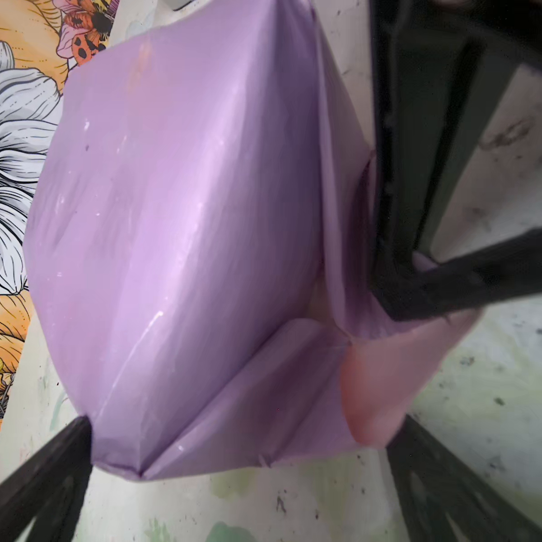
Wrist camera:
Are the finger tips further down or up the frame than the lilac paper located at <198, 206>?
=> down
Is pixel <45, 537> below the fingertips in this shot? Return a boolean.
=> true
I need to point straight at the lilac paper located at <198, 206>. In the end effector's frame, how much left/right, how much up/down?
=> left: 1.0 cm, up: 6.6 cm
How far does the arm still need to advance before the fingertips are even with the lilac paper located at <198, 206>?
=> 1.0 cm
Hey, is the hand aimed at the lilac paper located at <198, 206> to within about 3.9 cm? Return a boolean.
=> false
